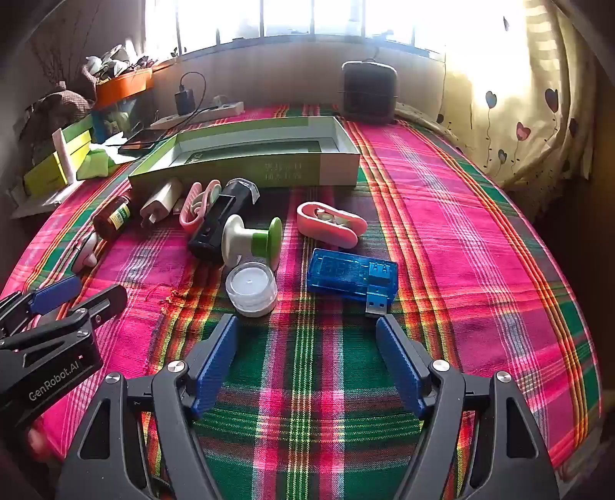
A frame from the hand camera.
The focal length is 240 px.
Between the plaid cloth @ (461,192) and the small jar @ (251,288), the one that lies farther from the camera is the plaid cloth.
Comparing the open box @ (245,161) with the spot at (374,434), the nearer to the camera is the spot at (374,434).
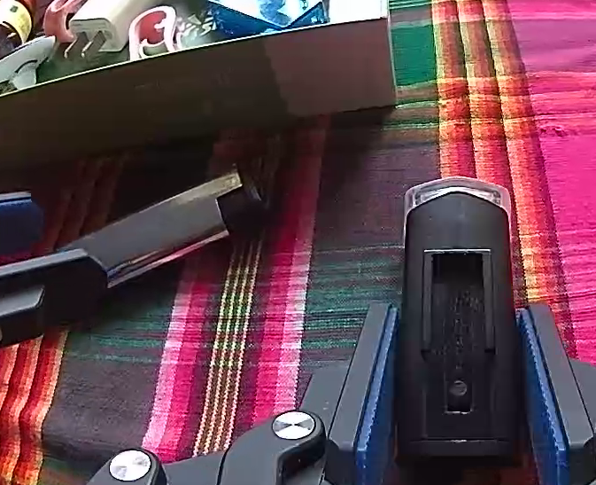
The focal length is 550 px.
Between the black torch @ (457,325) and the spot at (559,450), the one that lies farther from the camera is the black torch @ (457,325).
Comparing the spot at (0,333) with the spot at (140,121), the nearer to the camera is the spot at (0,333).
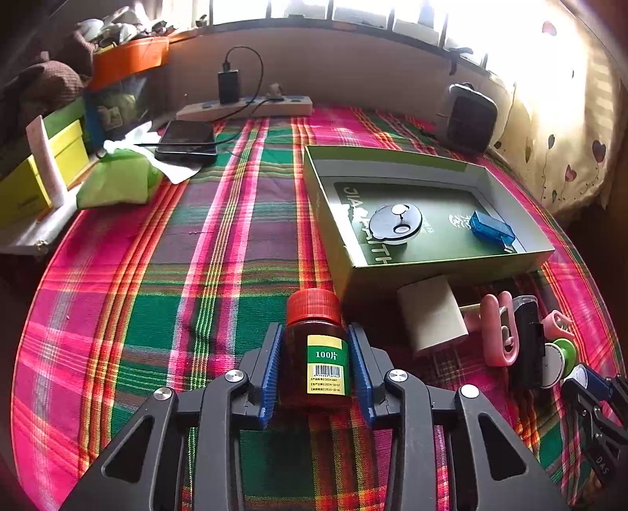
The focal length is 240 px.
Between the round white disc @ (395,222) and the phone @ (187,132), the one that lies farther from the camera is the phone.
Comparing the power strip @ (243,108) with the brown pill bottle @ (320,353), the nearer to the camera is the brown pill bottle.
